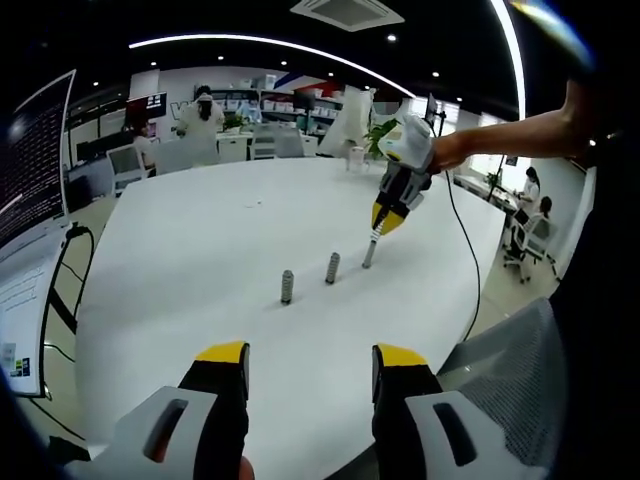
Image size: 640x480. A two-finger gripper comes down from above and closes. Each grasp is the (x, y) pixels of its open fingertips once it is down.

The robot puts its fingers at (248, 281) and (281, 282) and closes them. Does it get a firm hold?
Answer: No

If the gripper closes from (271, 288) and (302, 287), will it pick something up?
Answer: Yes

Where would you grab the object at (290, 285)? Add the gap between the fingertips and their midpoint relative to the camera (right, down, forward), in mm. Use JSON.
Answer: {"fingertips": [[273, 286], [301, 292]], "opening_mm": 41, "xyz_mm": [-39, 56, 294]}

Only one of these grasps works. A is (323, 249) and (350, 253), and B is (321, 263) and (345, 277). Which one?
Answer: B

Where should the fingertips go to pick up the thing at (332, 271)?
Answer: [[316, 266], [348, 273]]

